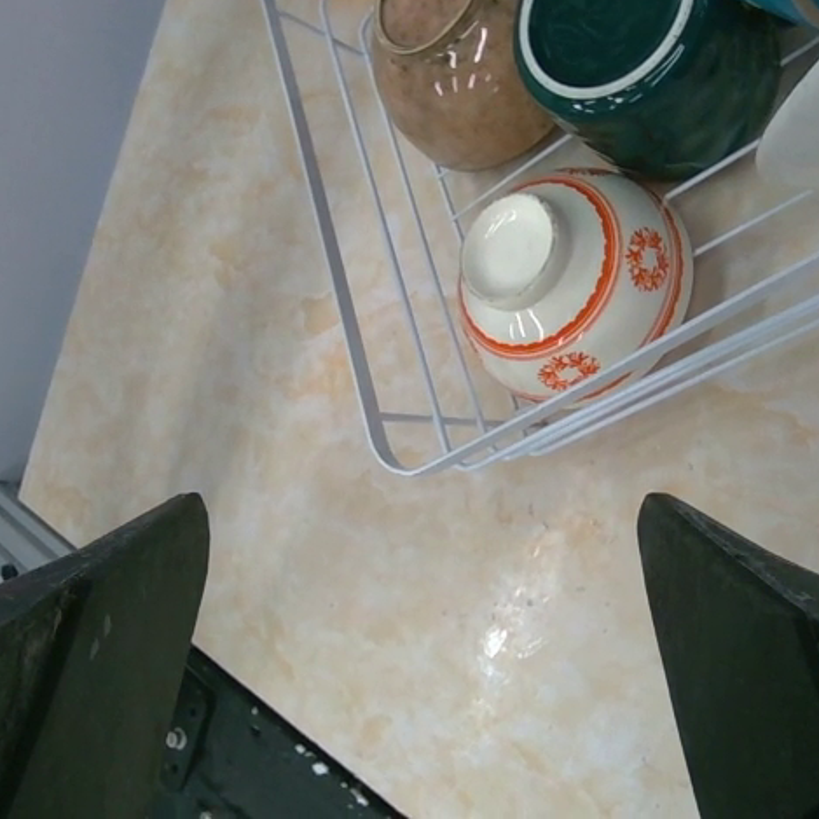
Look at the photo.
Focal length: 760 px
the small orange-and-white patterned bowl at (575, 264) lateral offset from the gripper axis ... Right: 5.7 cm.
the small orange-and-white patterned bowl camera depth ... 30.5 cm.
